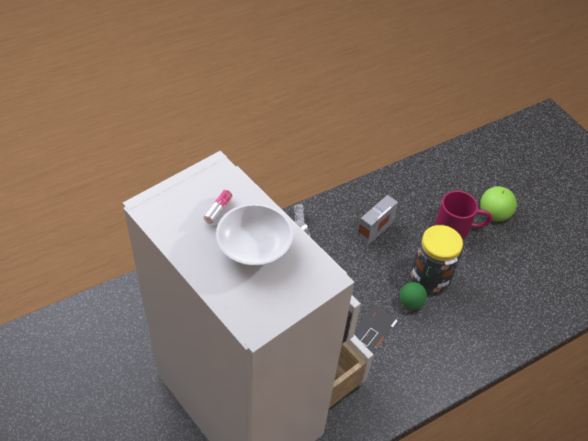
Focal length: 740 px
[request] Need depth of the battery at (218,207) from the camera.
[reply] 93cm
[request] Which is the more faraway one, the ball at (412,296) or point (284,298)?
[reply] the ball at (412,296)
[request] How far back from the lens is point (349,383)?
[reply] 125cm
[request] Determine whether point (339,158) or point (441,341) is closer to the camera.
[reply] point (441,341)
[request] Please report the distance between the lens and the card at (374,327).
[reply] 138cm
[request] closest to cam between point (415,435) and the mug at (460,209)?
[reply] the mug at (460,209)
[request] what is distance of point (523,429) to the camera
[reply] 203cm
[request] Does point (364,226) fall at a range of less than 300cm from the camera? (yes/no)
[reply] yes
